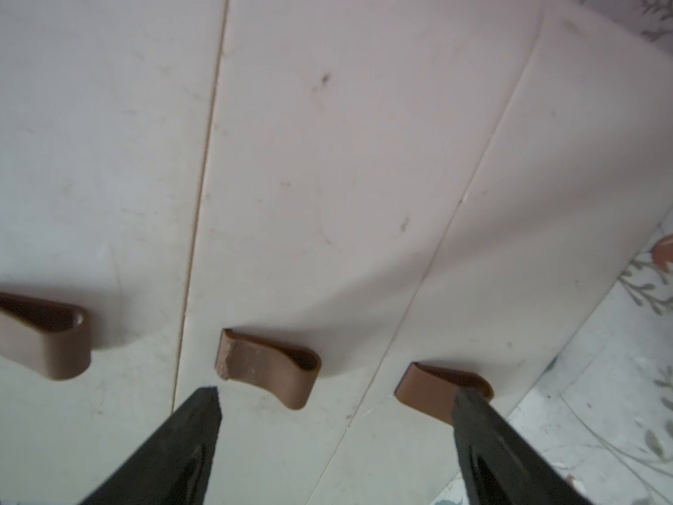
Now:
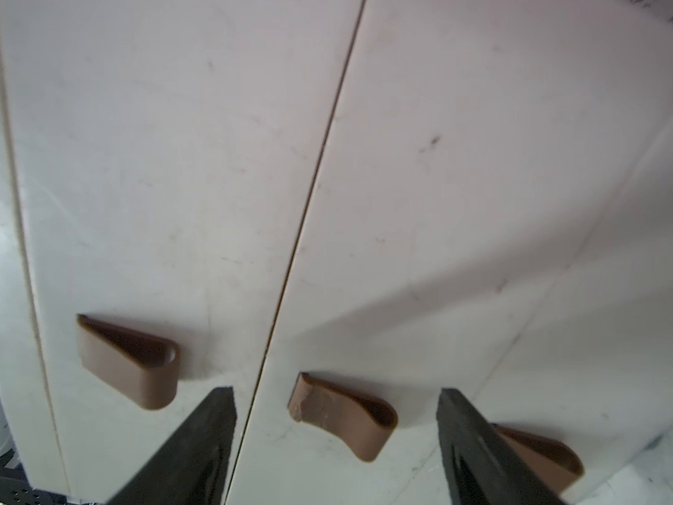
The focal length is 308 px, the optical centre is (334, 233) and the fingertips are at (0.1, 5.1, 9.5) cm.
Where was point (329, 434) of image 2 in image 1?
[258, 388]
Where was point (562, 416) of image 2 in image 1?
[474, 349]
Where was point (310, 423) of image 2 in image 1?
[238, 380]
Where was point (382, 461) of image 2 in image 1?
[316, 412]
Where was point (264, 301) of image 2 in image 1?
[175, 256]
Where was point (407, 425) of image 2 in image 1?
[335, 373]
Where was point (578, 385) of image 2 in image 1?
[484, 318]
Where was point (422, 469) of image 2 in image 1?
[355, 416]
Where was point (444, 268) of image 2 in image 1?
[352, 215]
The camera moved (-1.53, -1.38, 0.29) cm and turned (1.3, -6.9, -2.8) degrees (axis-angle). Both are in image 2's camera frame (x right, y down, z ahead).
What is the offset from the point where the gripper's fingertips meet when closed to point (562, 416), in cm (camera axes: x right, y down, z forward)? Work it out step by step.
In image 1: (474, 349)
Lens distortion: small
Corrected for the turn = (474, 349) rotated by (-1.3, 6.9, 2.8) degrees = (517, 373)
Shift in x = 517 - 562 = -45 px
Pixels from centre = 517 - 334 = 183 px
Depth = (focal length * move right - pixels from centre * move ahead) / shift = (308 * (-1.53) - 183 * 0.29) / (-45) = (-471.24 - 53.07) / (-45) = -524.31 / (-45) = 11.7 cm
Right of the camera: about 8.7 cm
Down from the camera: about 6.6 cm
From the fingertips = (right, down, depth) - fingertips = (8.7, 6.6, 11.7) - (0.1, 5.1, 9.5) = (8.6, 1.5, 2.2) cm
Between the fingers? no
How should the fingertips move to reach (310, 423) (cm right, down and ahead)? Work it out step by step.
In image 1: (238, 380)
Lens distortion: small
Corrected for the turn = (238, 380) rotated by (-1.3, 6.9, 2.8) degrees = (270, 380)
Shift in y = 380 - 423 = -43 px
Pixels from centre = 380 - 233 = 147 px
Depth = (focal length * move down - pixels from centre * move ahead) / shift = (308 * (-1.38) - 147 * 0.29) / (-43) = (-425.04 - 42.63) / (-43) = -467.67 / (-43) = 10.9 cm
Right of the camera: about -0.9 cm
Down from the camera: about 6.3 cm
From the fingertips = (right, down, depth) - fingertips = (-0.9, 6.3, 10.9) - (0.1, 5.1, 9.5) = (-1.0, 1.2, 1.4) cm
Between the fingers? maybe
